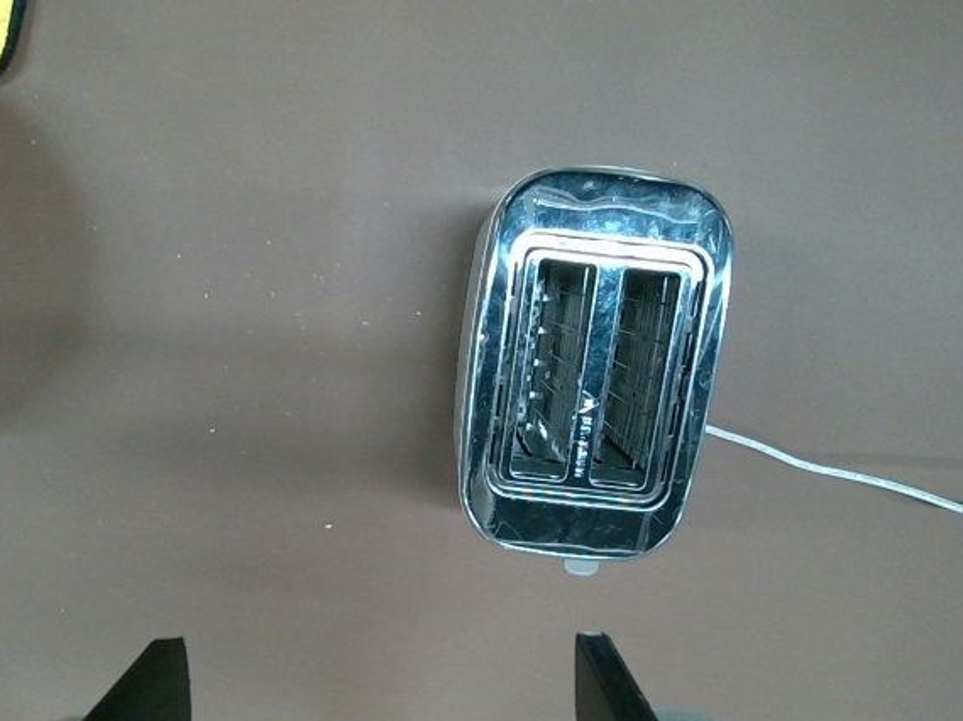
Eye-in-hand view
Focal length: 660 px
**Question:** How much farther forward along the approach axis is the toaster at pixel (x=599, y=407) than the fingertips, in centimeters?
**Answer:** The toaster at pixel (x=599, y=407) lies ahead of the gripper tips, along the gripper axis, by 25.3cm.

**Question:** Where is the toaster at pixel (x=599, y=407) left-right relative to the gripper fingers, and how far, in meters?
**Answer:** The horizontal offset in the image from the tool tip to the toaster at pixel (x=599, y=407) is 0.123m right.

